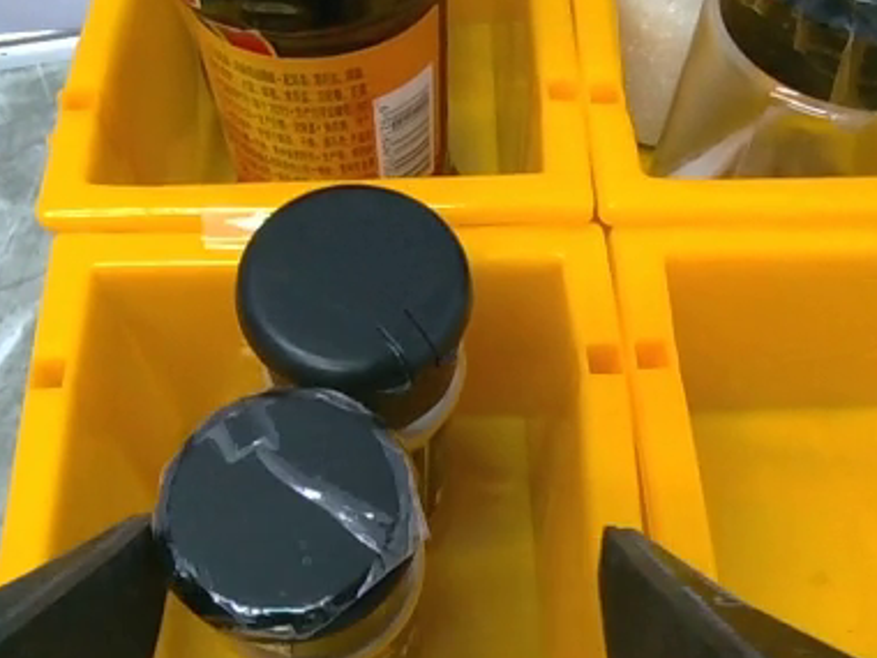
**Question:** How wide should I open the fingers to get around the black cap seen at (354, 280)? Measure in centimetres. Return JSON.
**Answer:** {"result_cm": 4.0}

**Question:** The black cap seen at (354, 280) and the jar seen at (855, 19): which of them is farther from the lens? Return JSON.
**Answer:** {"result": "jar"}

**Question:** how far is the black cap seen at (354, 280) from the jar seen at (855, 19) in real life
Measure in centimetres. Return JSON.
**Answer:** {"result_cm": 11.4}

